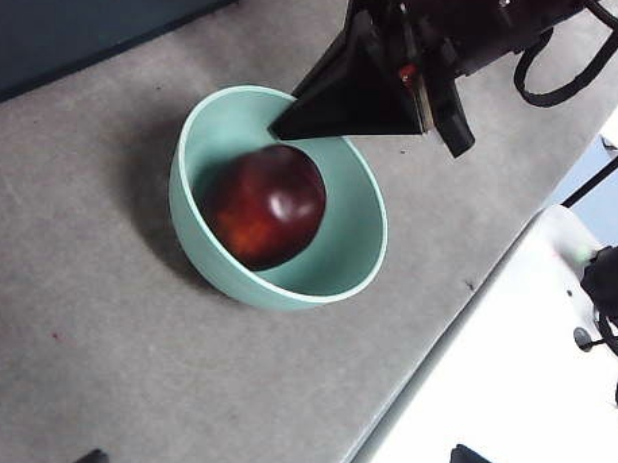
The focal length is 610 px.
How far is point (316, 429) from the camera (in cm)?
33.4
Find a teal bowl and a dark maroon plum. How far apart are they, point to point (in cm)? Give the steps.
Teal bowl: pixel (359, 262), depth ≈ 32.0 cm
Dark maroon plum: pixel (261, 207), depth ≈ 29.3 cm
Difference in the image plane ≈ 5.6 cm
Depth difference = 32.0 − 29.3 = 2.7 cm
Total distance = √(difference in the image plane² + depth difference²) = √(5.6² + 2.7²) = 6.2 cm
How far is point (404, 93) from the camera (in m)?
0.301
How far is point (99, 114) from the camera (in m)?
0.333
